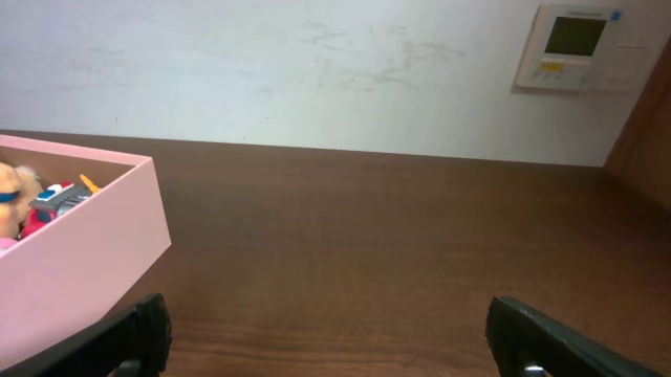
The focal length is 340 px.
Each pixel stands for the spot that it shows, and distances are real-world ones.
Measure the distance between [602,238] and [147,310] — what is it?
0.542 meters

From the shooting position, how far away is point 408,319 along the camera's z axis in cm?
30.6

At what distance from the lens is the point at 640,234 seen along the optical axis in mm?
462

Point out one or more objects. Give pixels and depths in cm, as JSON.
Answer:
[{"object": "wall-mounted control panel", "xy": [576, 46], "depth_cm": 52.9}, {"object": "container", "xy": [72, 261], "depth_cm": 24.2}]

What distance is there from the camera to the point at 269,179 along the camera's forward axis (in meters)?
0.516

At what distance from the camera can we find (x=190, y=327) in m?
0.283

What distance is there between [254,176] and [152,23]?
0.283 meters

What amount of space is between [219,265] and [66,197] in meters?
0.150

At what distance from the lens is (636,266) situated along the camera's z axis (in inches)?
15.72

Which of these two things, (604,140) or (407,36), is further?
(604,140)

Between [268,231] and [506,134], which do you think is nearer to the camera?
[268,231]

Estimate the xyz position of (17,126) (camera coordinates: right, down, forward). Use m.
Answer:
(-0.558, -0.108, 0.597)

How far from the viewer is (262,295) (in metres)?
0.318

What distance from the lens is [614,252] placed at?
1.375ft

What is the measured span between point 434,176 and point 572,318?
11.42 inches

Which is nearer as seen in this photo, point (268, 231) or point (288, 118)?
point (268, 231)

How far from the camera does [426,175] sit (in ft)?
1.862

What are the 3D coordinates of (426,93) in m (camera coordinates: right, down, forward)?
(0.159, -0.159, 0.576)
